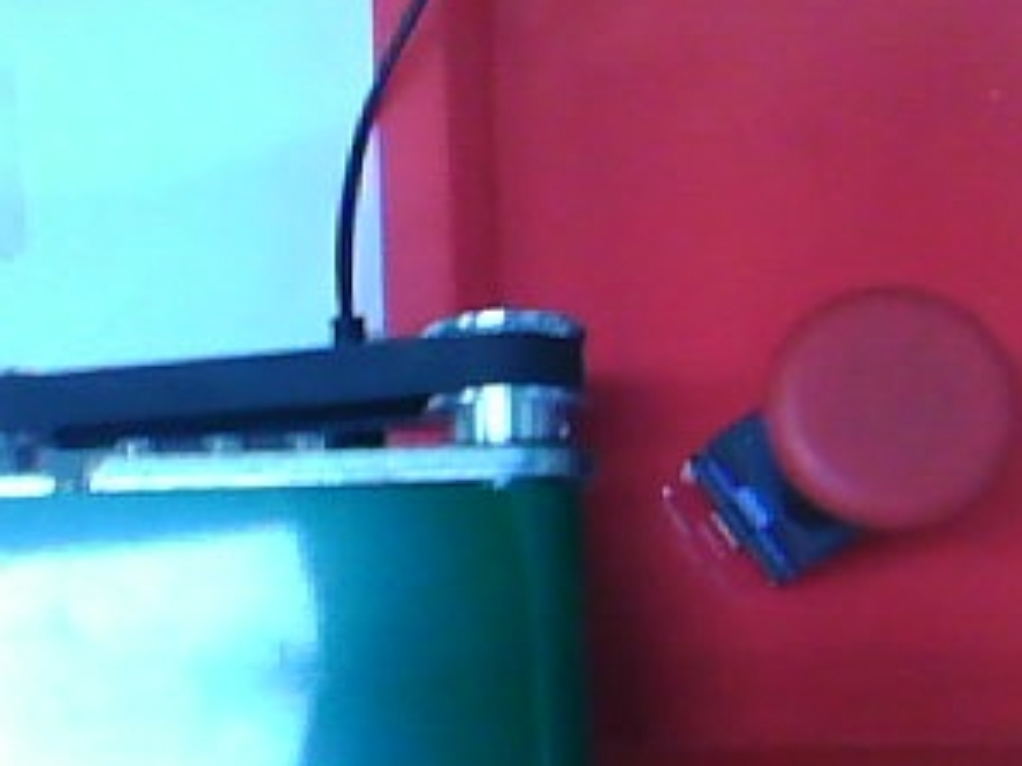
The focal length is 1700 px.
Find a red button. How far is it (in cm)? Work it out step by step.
Pixel: (892, 405)
Edges: (768, 410), (1016, 410)
Apparent size = 1016 - 768 = 248 px
Actual size ≈ 3.7 cm
Distance from the camera = focal length · actual size / apparent size = 1700 · 3.7 / 248 = 25.4 cm
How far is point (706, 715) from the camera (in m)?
0.330
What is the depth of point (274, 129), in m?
0.351
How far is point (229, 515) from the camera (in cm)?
26.9
